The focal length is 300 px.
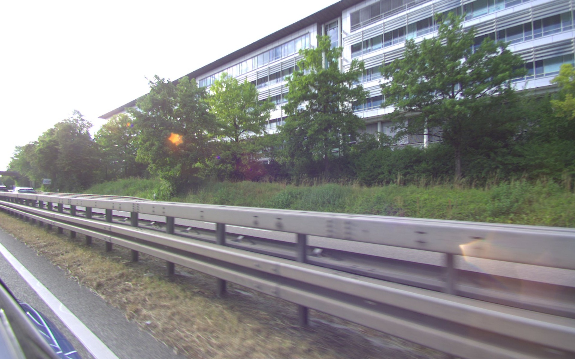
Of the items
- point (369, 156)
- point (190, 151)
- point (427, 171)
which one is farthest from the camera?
point (190, 151)

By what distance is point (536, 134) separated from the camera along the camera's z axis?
768 inches

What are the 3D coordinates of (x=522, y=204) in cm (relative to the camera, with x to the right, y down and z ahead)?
(945, 100, 1179)

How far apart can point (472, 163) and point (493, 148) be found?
238 cm

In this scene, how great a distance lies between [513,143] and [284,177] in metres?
20.7

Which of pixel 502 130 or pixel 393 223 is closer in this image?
pixel 393 223

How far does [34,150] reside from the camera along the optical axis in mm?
59429

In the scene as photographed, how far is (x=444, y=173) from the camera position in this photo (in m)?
20.3

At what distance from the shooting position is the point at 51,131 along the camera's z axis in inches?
2103

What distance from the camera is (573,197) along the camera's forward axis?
11912 millimetres

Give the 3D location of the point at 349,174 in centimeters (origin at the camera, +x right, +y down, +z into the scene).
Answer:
(559, -30, 2527)

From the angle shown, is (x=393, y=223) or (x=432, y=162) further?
(x=432, y=162)

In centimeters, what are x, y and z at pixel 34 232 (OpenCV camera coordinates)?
(-783, 163, 940)

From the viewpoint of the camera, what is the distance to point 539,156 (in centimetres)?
1784

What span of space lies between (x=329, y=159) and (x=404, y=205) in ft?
30.2

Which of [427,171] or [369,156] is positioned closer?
[427,171]

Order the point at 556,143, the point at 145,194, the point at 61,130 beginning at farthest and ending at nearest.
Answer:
the point at 61,130, the point at 145,194, the point at 556,143

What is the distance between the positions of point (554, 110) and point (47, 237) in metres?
27.7

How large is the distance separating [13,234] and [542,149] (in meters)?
24.2

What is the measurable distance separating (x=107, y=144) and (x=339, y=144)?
1893 inches

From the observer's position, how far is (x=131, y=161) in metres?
53.1

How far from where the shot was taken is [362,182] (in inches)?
916

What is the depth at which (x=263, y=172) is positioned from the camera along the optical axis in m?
33.9
